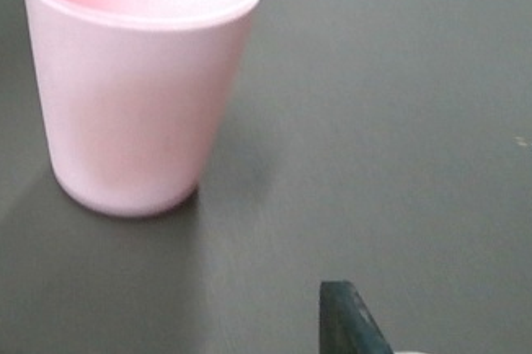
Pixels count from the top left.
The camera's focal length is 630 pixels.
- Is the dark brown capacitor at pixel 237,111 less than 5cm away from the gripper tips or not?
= Not found.
- Would a 4cm advance of the TCP along its approach vector fall short of the cup at pixel 139,66?
= No.
